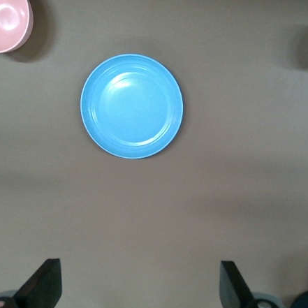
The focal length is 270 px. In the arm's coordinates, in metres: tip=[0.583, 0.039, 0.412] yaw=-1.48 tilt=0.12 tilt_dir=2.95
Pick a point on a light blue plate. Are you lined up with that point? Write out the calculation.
Light blue plate: pixel (132, 106)
Going straight down, the gripper lands at: (160, 152)
Gap right in the picture ≈ -0.055 m
Gap up in the picture ≈ 0.094 m
Picture right, in the arm's axes = (cos(yaw), sin(yaw)) = (cos(-1.48), sin(-1.48)) = (0.091, -0.996)
Picture up, in the arm's axes = (-sin(yaw), cos(yaw)) = (0.996, 0.091)
Move = gap right × picture right + gap up × picture up = -0.055 × (0.091, -0.996) + 0.094 × (0.996, 0.091) = (0.089, 0.063) m
Target = tip + move = (0.583, 0.039) + (0.089, 0.063) = (0.672, 0.102) m
Length of the move = √(0.089² + 0.063²) = 0.109 m
Lined up (within 0.02 m)? 0.109 ≥ 0.02, so no
